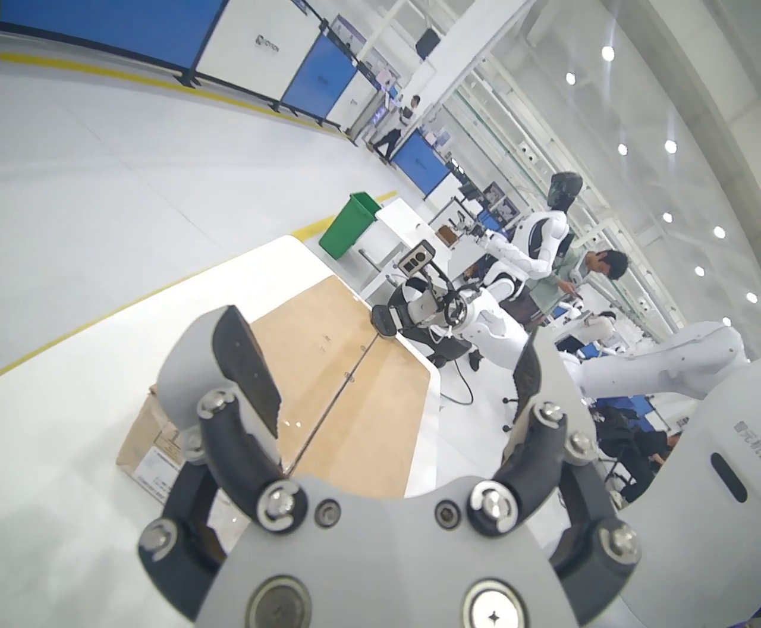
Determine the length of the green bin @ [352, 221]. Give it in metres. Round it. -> 0.54 m
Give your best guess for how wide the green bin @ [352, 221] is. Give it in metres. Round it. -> 0.21 m
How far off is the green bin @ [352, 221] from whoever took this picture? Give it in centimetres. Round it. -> 198 cm
